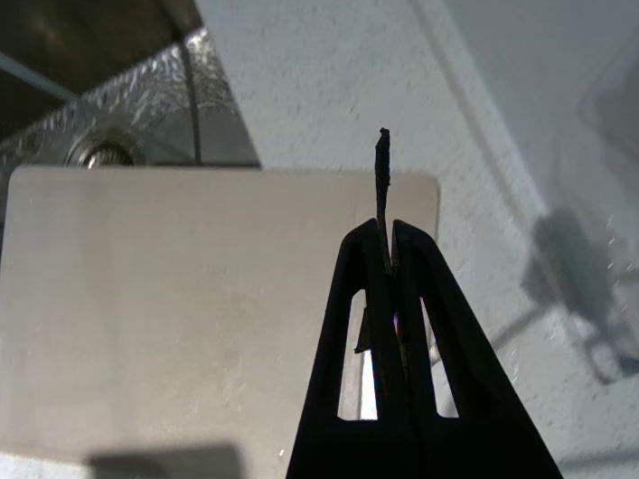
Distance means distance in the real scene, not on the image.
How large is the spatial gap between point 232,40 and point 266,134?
86 millimetres

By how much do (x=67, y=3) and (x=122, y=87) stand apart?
0.513 ft

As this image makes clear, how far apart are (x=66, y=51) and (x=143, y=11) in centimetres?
10.3

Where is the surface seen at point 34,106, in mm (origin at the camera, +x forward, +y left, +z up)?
(745, 363, 169)

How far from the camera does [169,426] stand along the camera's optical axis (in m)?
0.459

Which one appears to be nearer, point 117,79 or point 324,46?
point 324,46

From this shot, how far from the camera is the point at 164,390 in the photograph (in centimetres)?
46.3

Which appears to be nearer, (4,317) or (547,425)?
(547,425)

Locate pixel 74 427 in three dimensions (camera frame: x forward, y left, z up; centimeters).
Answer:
(48.0, 20.5, -15.8)

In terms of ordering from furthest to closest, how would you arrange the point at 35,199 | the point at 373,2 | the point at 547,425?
1. the point at 35,199
2. the point at 373,2
3. the point at 547,425

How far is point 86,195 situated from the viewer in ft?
1.644

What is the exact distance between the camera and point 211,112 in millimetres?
712

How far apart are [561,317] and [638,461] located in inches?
4.21

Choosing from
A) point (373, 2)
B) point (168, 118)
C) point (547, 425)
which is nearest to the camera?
point (547, 425)

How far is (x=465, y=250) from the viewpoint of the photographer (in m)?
0.415

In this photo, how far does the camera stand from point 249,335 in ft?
1.472

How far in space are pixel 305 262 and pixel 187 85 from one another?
1.252 feet

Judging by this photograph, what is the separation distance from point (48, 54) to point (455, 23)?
476mm

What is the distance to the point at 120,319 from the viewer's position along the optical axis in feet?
1.574

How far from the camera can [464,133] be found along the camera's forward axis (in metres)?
0.423

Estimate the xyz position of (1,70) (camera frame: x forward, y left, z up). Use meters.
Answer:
(0.670, 0.364, 0.193)

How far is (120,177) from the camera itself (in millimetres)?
494

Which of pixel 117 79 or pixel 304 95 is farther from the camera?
pixel 117 79
